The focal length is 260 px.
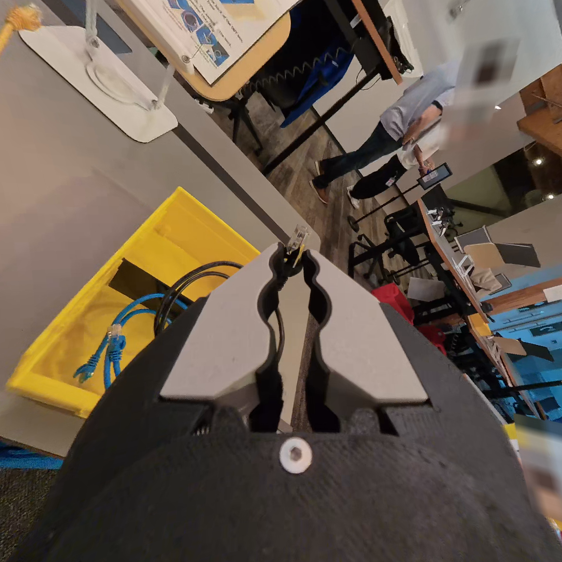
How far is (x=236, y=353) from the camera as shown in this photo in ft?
0.246

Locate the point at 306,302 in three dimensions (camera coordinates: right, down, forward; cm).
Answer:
(7.5, 5.7, 71.6)

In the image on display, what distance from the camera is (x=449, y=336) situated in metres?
3.379

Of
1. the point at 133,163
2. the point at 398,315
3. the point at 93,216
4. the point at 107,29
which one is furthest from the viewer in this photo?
the point at 107,29

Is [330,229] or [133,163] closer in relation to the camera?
[133,163]

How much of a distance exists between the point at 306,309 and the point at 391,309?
0.614 meters

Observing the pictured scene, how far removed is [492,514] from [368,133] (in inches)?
197.72

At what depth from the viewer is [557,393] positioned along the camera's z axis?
15.586ft

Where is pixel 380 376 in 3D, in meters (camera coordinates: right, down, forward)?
(0.026, 0.025, 0.068)

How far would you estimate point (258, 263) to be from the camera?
0.374ft

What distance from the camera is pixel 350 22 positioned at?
4.461ft

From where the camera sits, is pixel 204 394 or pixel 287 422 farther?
pixel 287 422

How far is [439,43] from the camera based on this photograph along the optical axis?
3.305 m

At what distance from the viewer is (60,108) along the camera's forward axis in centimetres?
43.8

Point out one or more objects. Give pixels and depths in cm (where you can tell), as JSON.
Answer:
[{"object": "black ethernet cord", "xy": [281, 320]}, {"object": "yellow bin", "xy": [81, 351], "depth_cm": 33.2}, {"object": "grey table", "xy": [47, 180], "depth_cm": 38.2}]

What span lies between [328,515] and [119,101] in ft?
2.275

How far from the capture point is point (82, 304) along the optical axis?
0.983ft

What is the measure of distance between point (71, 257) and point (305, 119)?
13.675ft
